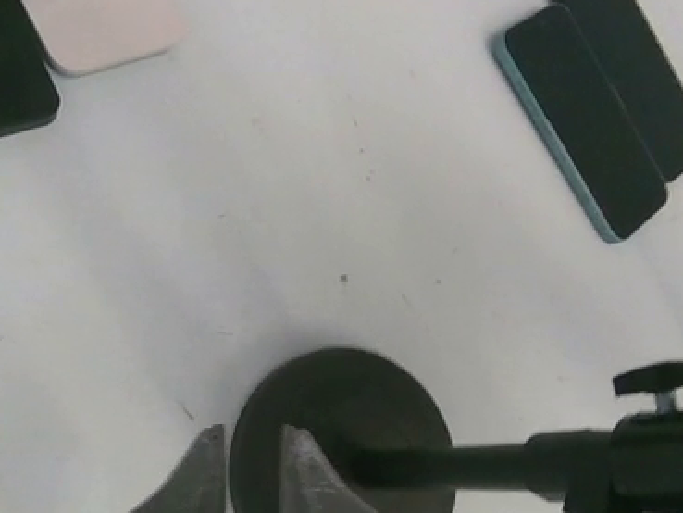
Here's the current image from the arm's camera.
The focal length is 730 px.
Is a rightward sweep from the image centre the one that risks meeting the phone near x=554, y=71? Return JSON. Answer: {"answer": "yes"}
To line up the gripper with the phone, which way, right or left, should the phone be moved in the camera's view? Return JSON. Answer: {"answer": "left"}
